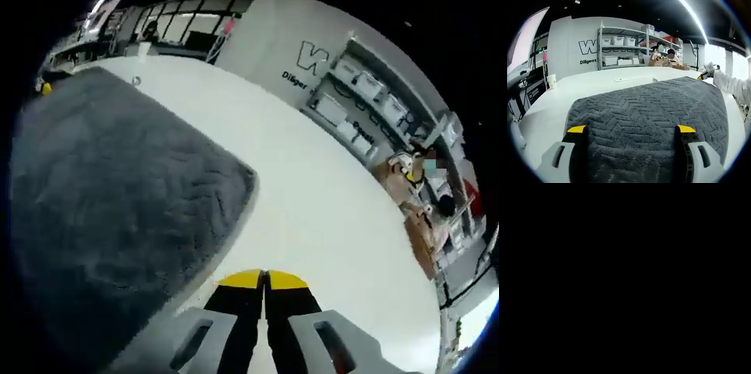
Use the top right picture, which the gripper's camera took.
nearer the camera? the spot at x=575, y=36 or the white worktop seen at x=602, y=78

The white worktop seen at x=602, y=78.

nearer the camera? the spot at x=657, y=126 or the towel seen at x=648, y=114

The spot at x=657, y=126.

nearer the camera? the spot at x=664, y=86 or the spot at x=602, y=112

The spot at x=602, y=112.

